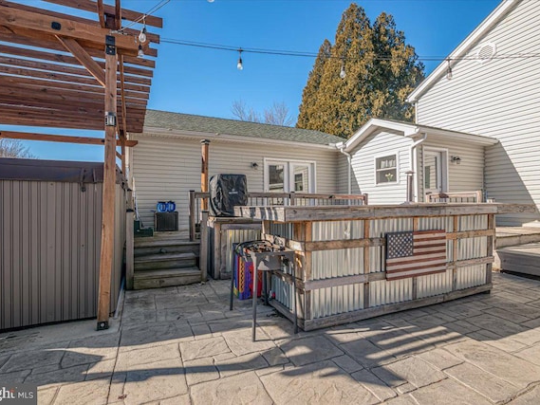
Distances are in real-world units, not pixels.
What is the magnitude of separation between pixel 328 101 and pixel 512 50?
12.0m

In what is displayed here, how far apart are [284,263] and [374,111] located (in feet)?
57.1

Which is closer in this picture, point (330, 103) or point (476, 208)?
point (476, 208)

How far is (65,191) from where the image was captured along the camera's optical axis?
10.6 feet

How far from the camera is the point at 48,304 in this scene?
3170 millimetres

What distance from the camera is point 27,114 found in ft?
17.8

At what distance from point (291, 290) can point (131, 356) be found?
5.30 feet

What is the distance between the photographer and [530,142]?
7.62 m

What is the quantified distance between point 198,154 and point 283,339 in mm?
6500

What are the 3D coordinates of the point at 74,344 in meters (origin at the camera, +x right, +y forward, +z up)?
(-1.80, 2.70, -1.31)

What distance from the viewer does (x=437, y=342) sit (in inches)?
104

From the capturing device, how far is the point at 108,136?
9.98ft

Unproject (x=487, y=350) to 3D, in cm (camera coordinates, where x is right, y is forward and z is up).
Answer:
(189, 248, -129)

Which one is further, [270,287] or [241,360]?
[270,287]

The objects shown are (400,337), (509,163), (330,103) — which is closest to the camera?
(400,337)

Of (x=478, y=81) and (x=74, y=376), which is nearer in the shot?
(x=74, y=376)

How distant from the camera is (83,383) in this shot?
2.11 meters

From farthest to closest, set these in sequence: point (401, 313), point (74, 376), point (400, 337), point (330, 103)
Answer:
point (330, 103)
point (401, 313)
point (400, 337)
point (74, 376)

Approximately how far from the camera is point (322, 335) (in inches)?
112

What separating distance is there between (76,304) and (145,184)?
15.6 feet

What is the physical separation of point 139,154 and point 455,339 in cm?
748

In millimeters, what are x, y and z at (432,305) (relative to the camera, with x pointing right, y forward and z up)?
(2035, 3590, -1296)

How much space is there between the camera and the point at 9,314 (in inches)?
120
